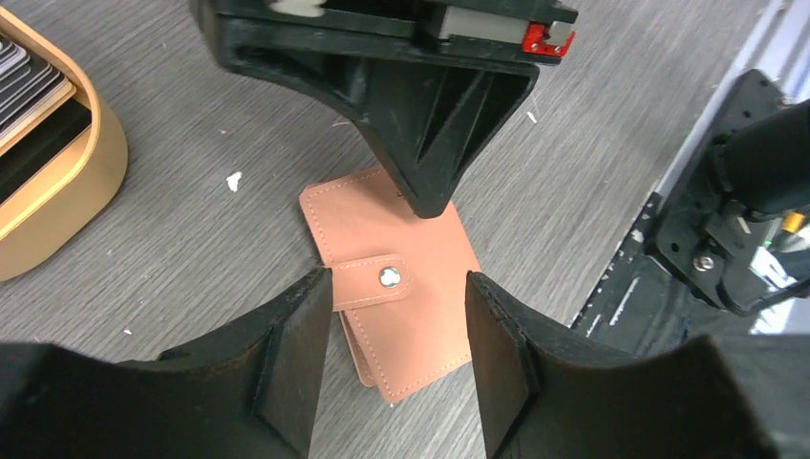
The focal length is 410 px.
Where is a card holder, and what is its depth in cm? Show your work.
Position in the image: (397, 257)
Opposite edges: (369, 171), (436, 379)
Size in pixels = √((436 - 369)² + (379 - 171)²) = 219 px
Actual size ≈ 10.3 cm
Depth = focal length × actual size / size in pixels = 410 × 10.3 / 219 = 19.3 cm
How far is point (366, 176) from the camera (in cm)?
20.0
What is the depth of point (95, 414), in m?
0.041
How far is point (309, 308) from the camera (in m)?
0.116
